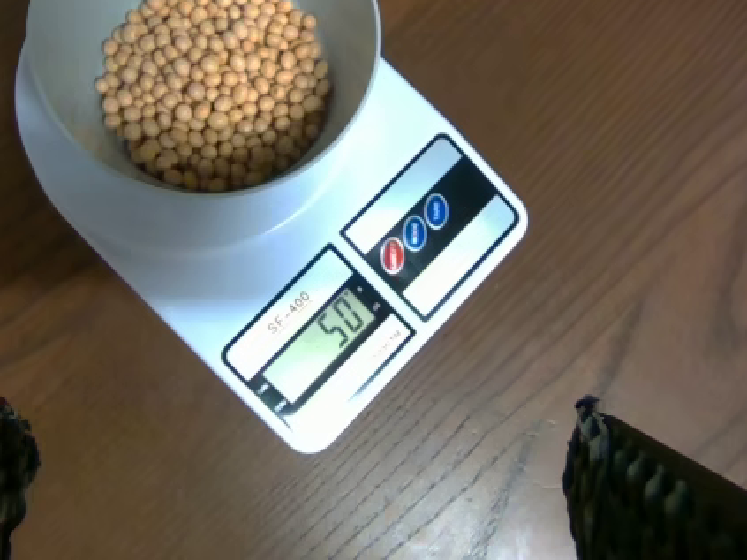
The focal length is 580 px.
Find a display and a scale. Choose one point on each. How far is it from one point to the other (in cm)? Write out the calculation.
Display: at (341, 322), depth: about 24.9 cm
Scale: at (306, 274), depth: about 24.8 cm
Offset across the image: about 2.6 cm
Depth offset = 24.9 - 24.8 = 0.1 cm
Distance = sqrt(offset across the image^2 + depth offset^2) = sqrt(2.6^2 + 0.1^2) = 2.6 cm
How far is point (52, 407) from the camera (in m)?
0.25
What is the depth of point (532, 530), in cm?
25.7
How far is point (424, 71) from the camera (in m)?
0.29
